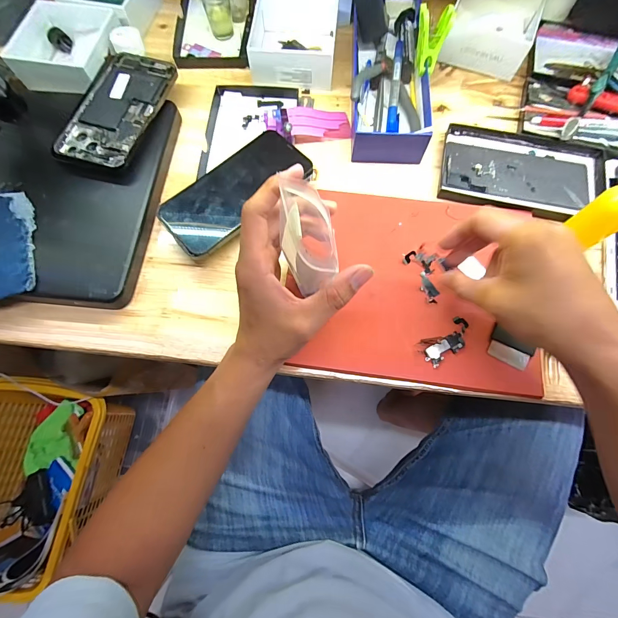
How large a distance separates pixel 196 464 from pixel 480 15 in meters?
0.611

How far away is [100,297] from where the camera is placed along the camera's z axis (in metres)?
0.312

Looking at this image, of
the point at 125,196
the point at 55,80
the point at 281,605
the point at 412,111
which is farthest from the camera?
the point at 55,80

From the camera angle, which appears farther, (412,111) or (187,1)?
(187,1)

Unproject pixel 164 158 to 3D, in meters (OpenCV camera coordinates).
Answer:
(-0.164, -0.170, 0.368)

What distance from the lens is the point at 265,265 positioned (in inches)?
9.04

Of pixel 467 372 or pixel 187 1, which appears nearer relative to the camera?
pixel 467 372

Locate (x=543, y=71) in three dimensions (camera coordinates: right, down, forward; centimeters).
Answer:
(29.5, -29.8, 40.9)

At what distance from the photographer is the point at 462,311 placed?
1.032 feet

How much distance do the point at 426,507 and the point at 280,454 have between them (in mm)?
196

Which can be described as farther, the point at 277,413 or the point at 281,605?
the point at 277,413

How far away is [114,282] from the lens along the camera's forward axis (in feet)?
1.031

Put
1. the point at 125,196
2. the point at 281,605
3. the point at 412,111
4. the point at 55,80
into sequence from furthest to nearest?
the point at 55,80 > the point at 412,111 > the point at 125,196 > the point at 281,605

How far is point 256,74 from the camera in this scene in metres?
0.398

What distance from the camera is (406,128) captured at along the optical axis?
384 mm

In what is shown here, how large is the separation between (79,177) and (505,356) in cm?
47.0

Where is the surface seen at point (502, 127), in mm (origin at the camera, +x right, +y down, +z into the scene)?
(231, -217, 388)

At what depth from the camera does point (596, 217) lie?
11.57 inches

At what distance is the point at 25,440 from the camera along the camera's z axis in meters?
0.725

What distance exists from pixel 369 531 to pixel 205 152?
48.6 centimetres

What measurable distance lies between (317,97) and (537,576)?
0.623 m

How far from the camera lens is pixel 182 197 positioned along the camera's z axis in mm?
335

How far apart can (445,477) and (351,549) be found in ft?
0.522
